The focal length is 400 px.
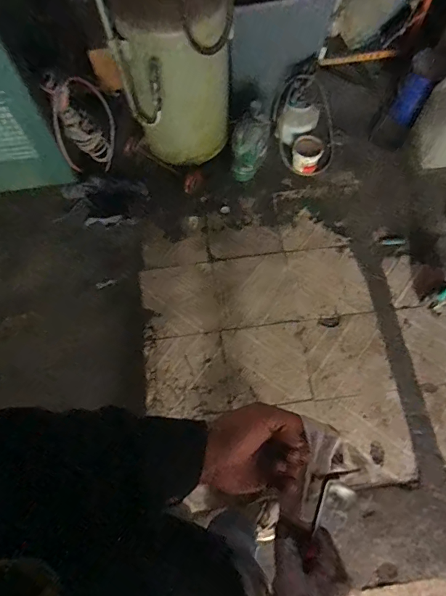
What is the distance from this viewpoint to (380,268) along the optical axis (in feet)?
5.458

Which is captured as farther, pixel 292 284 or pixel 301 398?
pixel 292 284

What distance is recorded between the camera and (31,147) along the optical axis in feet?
5.165

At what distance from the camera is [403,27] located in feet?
6.047

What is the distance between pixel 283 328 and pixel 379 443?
1.731ft

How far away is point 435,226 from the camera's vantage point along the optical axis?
173.7 centimetres

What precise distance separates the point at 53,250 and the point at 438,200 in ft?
5.711

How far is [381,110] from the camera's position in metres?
2.160

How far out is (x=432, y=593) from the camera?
4.027 feet

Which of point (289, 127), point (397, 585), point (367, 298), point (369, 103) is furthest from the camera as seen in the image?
point (369, 103)

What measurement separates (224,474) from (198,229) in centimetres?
143.7

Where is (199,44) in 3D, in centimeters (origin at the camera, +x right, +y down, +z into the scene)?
(-7.5, -82.0, 128.2)

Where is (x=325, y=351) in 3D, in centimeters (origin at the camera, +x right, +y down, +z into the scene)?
(39.5, 20.8, 152.7)

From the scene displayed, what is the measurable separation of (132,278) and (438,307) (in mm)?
1272

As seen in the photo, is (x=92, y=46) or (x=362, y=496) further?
(x=92, y=46)

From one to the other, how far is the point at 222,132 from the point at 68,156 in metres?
0.673

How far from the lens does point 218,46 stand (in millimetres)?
1343

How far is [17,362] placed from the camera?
157.5 cm

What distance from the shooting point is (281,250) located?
171.1cm

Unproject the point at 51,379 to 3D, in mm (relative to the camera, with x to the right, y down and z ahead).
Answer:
(-687, 327, 1587)

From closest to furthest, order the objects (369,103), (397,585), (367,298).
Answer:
(397,585), (367,298), (369,103)

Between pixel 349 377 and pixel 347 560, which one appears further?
pixel 349 377

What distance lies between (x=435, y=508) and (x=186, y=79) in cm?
167.4
